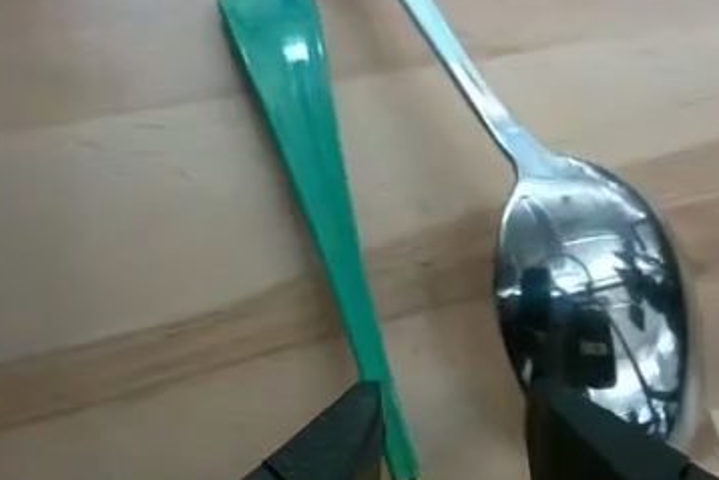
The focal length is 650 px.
**left or right: which way does the metal spoon at (593, 308) go to reach the green-handled utensil at (316, 187)? Return JSON.**
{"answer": "left"}

**After a forward step of 4.1 centimeters, would the gripper's fingertips sit beyond the green-handled utensil at (316, 187)? Return JSON.**
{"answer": true}

**Say the robot moves its gripper 2 centimeters forward in the direction it's pointing. Would the fingertips end up short of where they'd be level with the metal spoon at (593, 308)? Return JSON.**
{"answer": false}

